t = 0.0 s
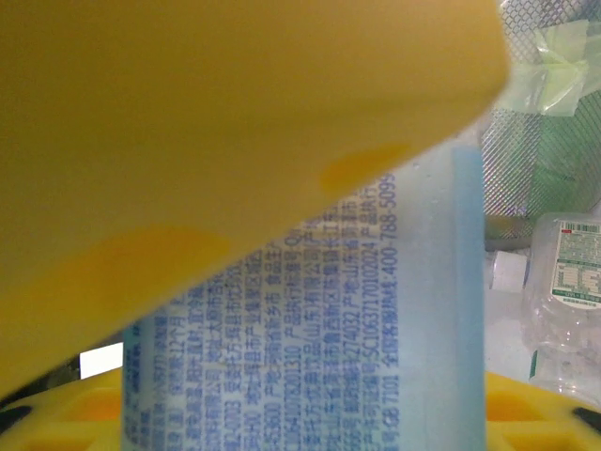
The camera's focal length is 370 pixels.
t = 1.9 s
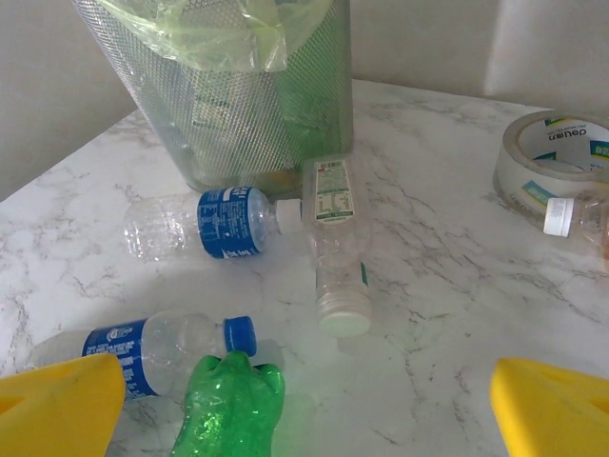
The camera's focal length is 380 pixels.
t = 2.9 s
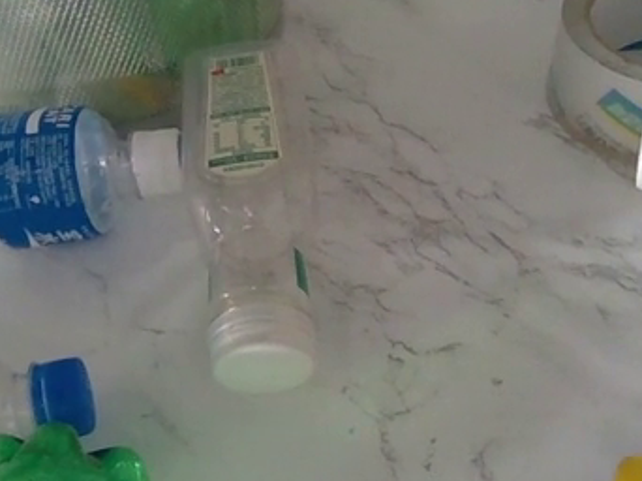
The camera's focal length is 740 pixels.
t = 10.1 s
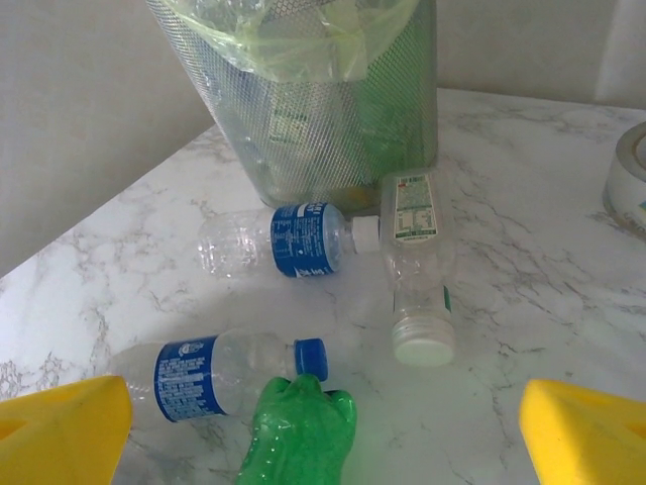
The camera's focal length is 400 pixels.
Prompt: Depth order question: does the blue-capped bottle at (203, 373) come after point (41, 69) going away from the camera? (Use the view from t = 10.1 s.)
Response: Nope.

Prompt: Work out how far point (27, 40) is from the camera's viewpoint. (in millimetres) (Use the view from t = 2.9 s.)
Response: 328 mm.

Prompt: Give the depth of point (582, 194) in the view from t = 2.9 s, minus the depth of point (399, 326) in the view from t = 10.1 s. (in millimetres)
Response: 91 mm.

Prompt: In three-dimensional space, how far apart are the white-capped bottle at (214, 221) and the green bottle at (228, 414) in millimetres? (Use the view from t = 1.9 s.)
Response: 159 mm.

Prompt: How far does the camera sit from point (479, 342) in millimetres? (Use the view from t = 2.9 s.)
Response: 309 mm.

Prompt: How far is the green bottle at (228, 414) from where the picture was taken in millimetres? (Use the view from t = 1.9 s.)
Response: 212 mm.

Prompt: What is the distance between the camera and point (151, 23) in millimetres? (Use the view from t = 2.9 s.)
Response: 336 mm.

